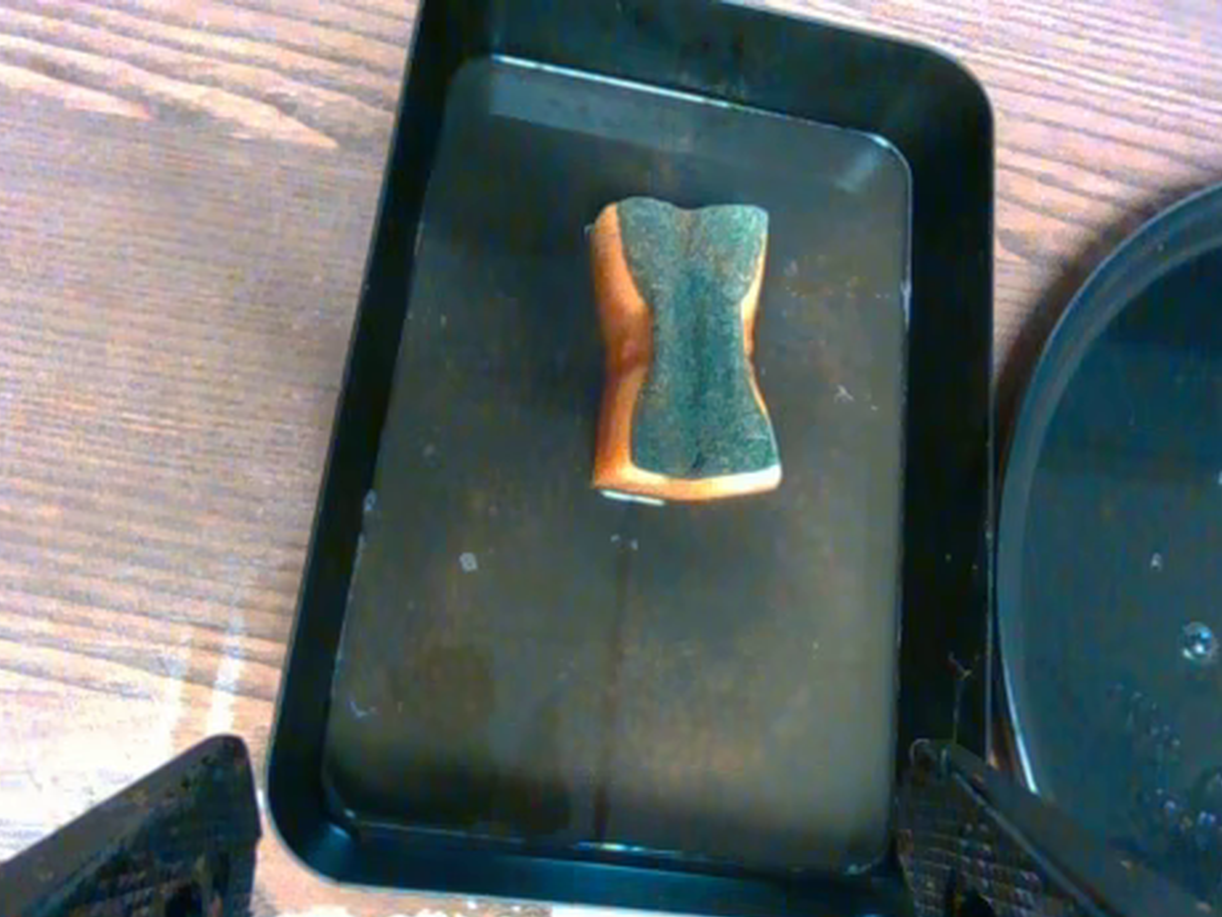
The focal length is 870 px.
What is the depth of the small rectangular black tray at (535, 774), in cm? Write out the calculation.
Physical size: about 18.8 cm
Edge pixels: (337, 425), (988, 484)
Apparent size = sqrt((988 - 337)^2 + (484 - 425)^2) = 654 px
Distance = focal length * physical size / apparent size = 870 * 18.8 / 654 = 25.0 cm
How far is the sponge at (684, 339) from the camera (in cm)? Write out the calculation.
Physical size: about 8.9 cm
Edge pixels: (683, 210), (687, 500)
Apparent size = sqrt((687 - 683)^2 + (500 - 210)^2) = 290 px
Distance = focal length * physical size / apparent size = 870 * 8.9 / 290 = 26.7 cm
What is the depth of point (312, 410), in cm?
26.4
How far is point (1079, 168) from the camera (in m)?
0.333
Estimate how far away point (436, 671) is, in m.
0.250
